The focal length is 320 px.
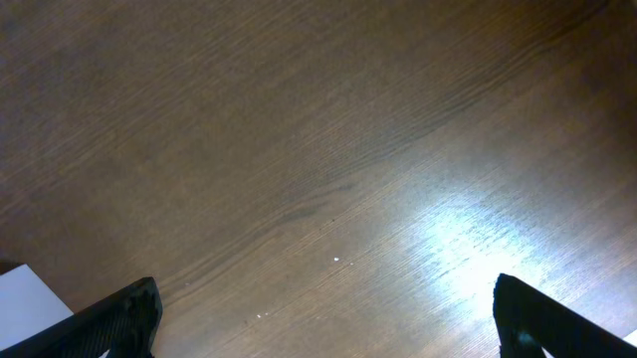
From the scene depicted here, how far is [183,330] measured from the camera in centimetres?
35.6

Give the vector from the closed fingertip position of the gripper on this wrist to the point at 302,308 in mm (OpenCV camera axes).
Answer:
(-15, 114, 272)

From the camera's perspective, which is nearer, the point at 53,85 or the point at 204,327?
the point at 53,85

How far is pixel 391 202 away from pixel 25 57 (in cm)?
39.1

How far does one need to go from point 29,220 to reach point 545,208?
0.57 m

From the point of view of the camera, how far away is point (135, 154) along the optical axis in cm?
32.5

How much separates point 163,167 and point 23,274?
17.4cm

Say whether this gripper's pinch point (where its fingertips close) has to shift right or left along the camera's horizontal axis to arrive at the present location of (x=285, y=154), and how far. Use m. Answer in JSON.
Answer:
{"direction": "left", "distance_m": 0.032}

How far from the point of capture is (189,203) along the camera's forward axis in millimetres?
337

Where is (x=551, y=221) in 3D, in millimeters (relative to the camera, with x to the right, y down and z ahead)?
(284, 52, 385)

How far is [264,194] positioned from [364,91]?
152 mm

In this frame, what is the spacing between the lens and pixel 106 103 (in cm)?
31.6

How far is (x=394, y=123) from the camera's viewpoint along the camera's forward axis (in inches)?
13.73

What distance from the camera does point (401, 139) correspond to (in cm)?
35.2

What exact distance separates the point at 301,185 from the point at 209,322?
185 millimetres

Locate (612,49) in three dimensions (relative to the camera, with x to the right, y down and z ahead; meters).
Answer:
(0.336, -0.146, 0.363)

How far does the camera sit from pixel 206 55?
32.0 cm

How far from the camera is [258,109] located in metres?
0.33

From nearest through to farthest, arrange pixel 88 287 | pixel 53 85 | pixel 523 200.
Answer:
pixel 53 85
pixel 88 287
pixel 523 200

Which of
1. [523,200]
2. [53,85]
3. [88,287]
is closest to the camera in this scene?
[53,85]

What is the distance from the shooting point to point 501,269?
1.267 feet

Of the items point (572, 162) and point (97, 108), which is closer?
point (97, 108)

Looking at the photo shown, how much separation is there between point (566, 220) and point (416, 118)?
229 millimetres

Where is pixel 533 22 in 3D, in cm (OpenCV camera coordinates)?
(23.9, -17.0, 34.9)

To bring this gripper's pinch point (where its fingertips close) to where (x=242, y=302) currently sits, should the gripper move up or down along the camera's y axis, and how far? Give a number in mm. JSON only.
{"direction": "down", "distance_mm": 104}

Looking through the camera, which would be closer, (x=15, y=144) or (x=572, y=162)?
(x=15, y=144)

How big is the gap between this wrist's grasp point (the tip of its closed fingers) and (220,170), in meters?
0.26
